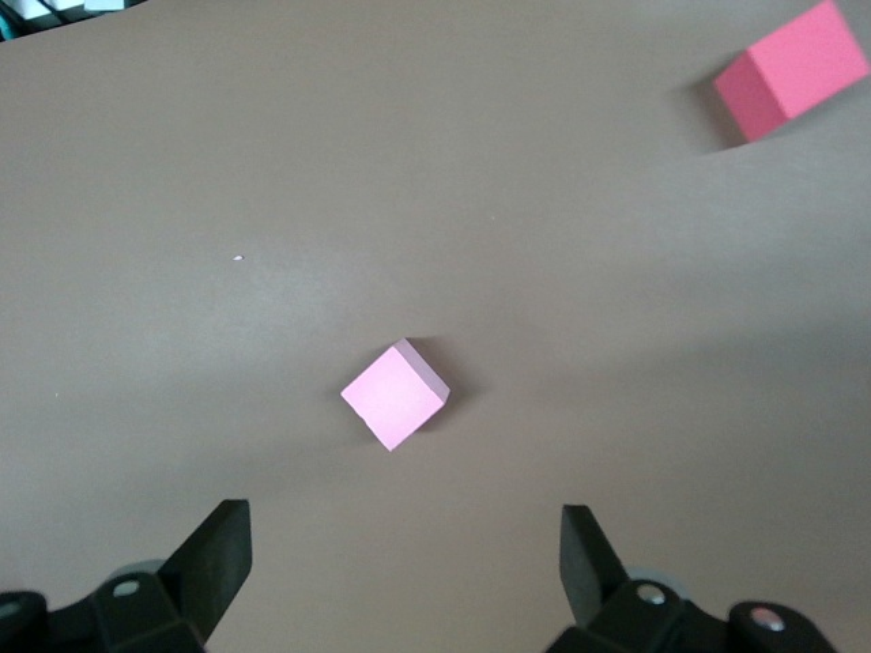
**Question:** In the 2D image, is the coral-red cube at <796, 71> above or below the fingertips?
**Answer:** above

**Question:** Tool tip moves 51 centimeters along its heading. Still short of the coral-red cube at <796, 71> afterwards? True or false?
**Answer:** false

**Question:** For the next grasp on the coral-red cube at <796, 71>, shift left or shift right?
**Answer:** right

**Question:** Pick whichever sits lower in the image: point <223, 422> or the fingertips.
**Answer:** the fingertips

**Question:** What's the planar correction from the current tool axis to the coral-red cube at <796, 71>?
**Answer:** right 26.3 centimeters and up 22.8 centimeters

